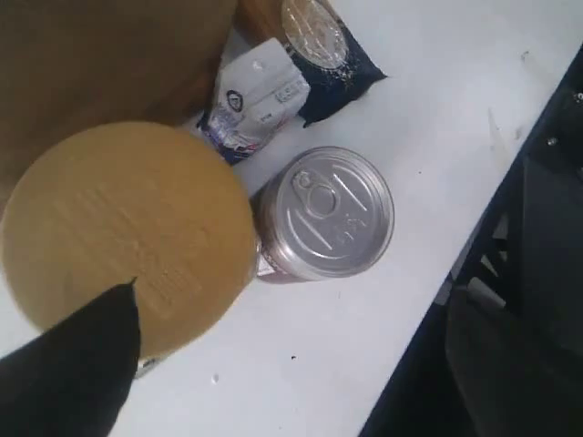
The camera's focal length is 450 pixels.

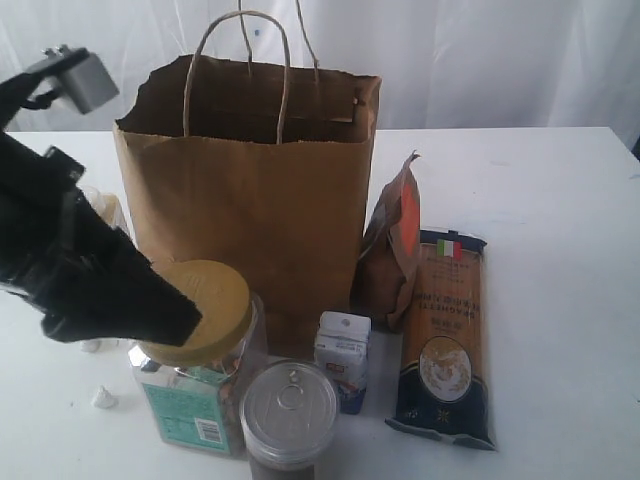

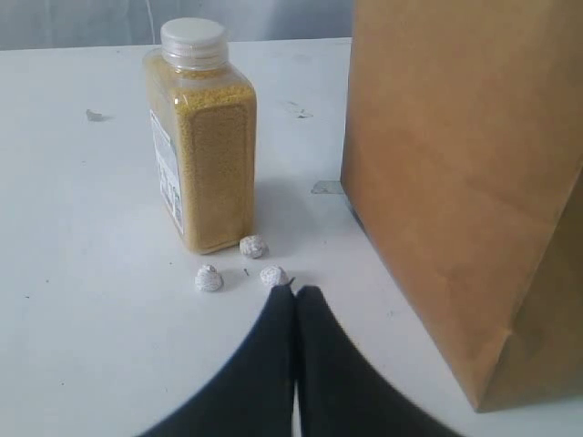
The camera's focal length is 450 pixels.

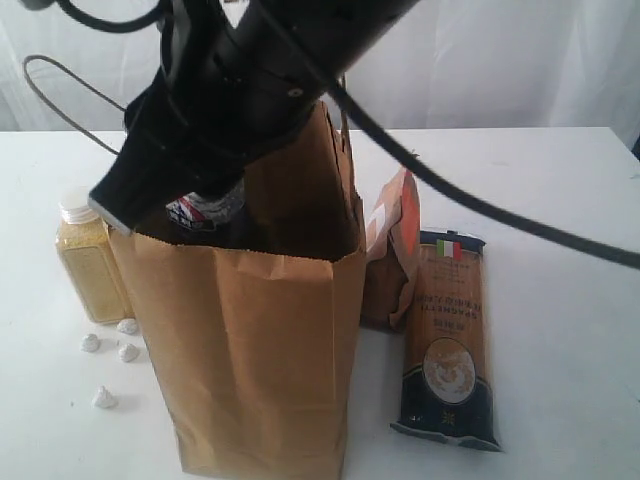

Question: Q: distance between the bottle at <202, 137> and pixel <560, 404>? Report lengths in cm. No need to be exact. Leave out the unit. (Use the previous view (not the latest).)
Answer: 26

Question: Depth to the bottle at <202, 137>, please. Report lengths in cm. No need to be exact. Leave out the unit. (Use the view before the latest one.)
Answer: 27

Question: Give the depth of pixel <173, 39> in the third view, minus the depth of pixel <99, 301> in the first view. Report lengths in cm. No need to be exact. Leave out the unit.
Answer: 16

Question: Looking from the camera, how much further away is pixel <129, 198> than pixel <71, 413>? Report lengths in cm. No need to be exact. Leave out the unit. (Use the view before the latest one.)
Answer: 14

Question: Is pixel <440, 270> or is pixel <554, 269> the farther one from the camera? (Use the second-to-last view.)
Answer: pixel <440, 270>

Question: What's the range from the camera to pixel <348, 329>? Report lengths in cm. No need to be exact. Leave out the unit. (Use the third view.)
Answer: 29

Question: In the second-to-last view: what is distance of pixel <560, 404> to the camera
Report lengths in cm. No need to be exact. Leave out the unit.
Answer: 26

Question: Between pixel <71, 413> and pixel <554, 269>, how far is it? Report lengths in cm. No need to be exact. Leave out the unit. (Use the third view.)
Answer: 24

